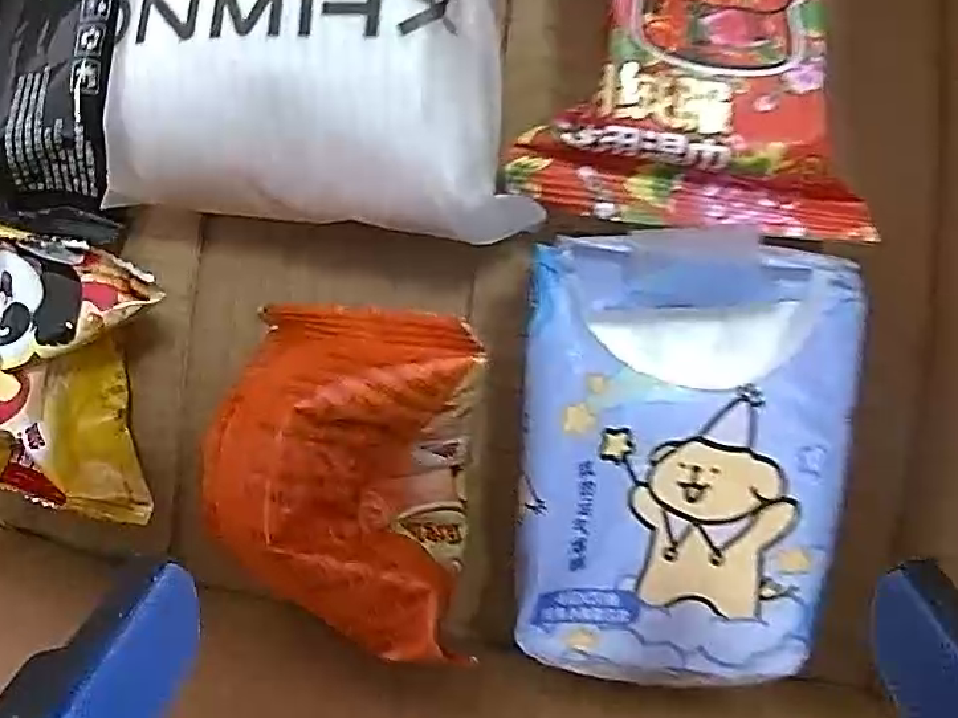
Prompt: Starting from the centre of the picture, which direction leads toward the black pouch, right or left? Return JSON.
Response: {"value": "left"}

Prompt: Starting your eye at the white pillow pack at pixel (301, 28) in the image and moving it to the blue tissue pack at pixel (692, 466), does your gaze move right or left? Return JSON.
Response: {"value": "right"}

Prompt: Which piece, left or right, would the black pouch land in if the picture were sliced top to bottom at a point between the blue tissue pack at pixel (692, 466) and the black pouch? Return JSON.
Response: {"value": "left"}

